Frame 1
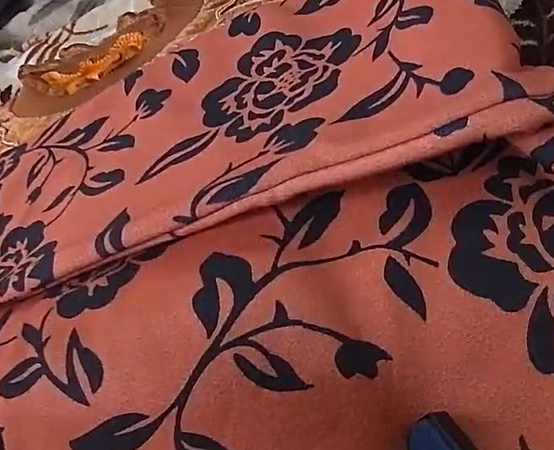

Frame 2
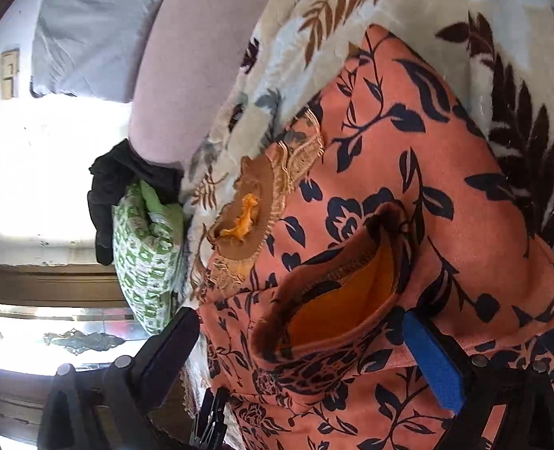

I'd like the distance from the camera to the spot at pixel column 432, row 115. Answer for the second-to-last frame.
14.2 cm

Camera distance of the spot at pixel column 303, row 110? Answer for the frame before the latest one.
18.0 cm

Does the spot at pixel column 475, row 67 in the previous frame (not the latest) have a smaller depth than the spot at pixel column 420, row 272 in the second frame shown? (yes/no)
no

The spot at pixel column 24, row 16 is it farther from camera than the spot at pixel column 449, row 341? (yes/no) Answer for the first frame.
yes

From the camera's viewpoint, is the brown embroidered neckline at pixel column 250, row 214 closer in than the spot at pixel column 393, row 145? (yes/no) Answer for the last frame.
no

